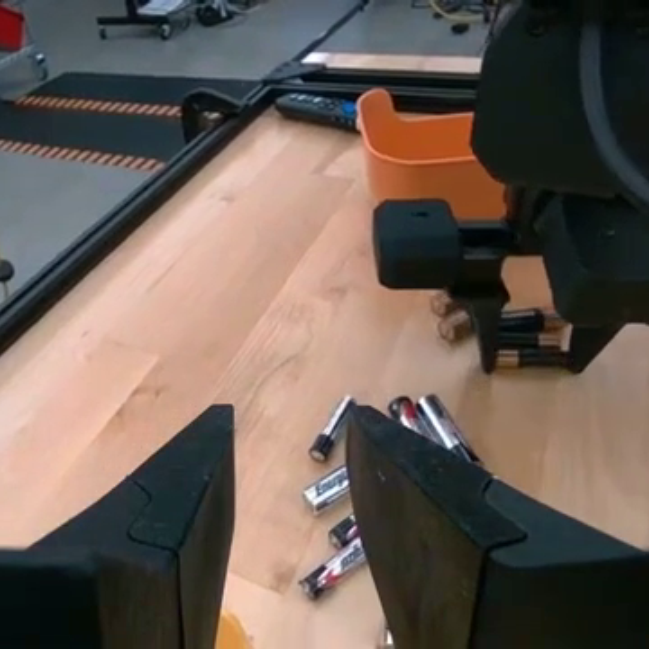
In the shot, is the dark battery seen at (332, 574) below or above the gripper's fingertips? below
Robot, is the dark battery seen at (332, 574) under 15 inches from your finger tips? yes
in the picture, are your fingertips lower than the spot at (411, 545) no
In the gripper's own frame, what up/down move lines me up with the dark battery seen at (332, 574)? 5.3 inches down
